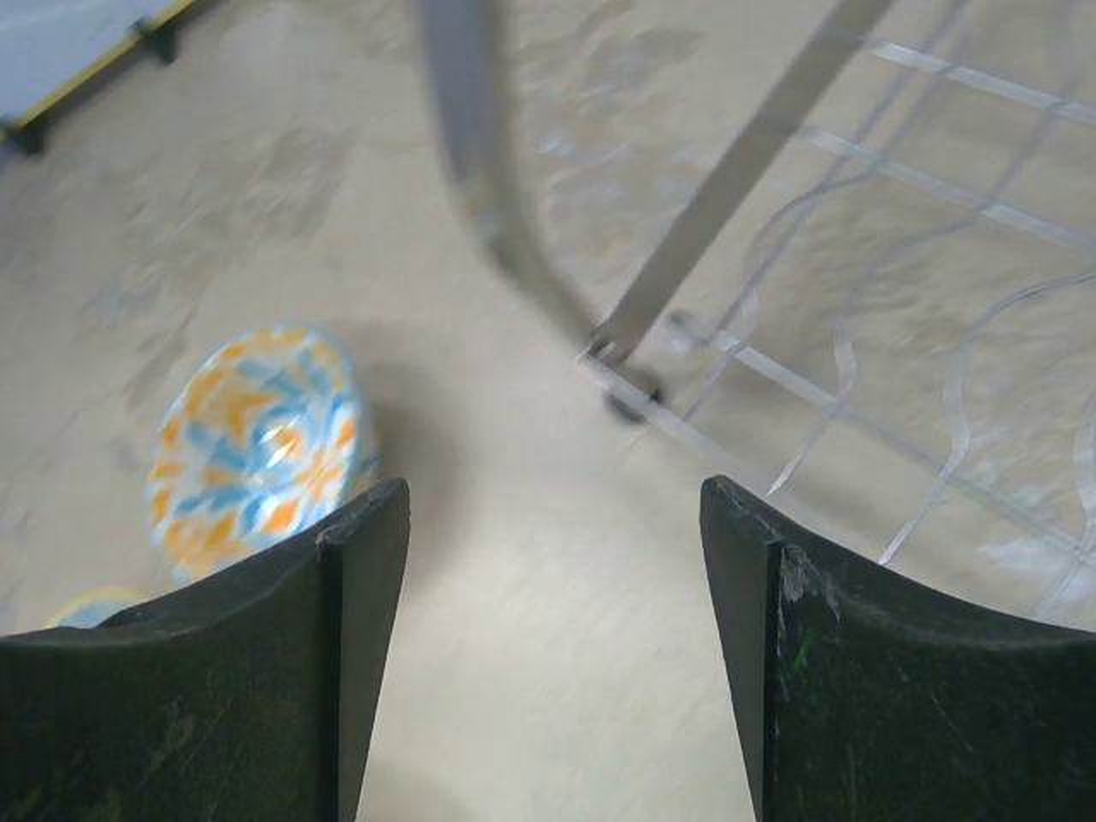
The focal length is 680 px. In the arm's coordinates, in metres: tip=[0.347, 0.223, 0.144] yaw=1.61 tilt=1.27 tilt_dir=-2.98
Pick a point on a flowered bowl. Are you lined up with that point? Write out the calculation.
Flowered bowl: at (268, 444)
Going straight down, the gripper lands at: (685, 568)
Gap right in the image: about -0.208 m
Gap up in the image: about 0.072 m
Image right, in the arm's axes = (cos(yaw), sin(yaw)) = (cos(1.61), sin(1.61)) = (-0.039, 0.999)
Image up, in the arm's axes = (-sin(yaw), cos(yaw)) = (-0.999, -0.039)
Move = gap right * image right + gap up * image up = -0.208 * (-0.039, 0.999) + 0.072 * (-0.999, -0.039) = (-0.064, -0.211) m
Target = tip + move = (0.347, 0.223) + (-0.064, -0.211) = (0.283, 0.012) m
Distance to move = sqrt((-0.064)^2 + (-0.211)^2) = 0.220 m
Lined up (within 0.02 m)? 0.220 >= 0.02, so no
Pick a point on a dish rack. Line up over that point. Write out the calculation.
Dish rack: at (911, 295)
Going straight down, the gripper lands at: (685, 568)
Gap right in the image: about 0.097 m
Gap up in the image: about 0.100 m
Image right, in the arm's axes = (cos(yaw), sin(yaw)) = (cos(1.61), sin(1.61)) = (-0.039, 0.999)
Image up, in the arm's axes = (-sin(yaw), cos(yaw)) = (-0.999, -0.039)
Move = gap right * image right + gap up * image up = 0.097 * (-0.039, 0.999) + 0.100 * (-0.999, -0.039) = (-0.104, 0.093) m
Target = tip + move = (0.347, 0.223) + (-0.104, 0.093) = (0.243, 0.316) m
Distance to move = sqrt((-0.104)^2 + 0.093^2) = 0.140 m
Lined up before moving (within 0.02 m)? 0.140 >= 0.02, so no
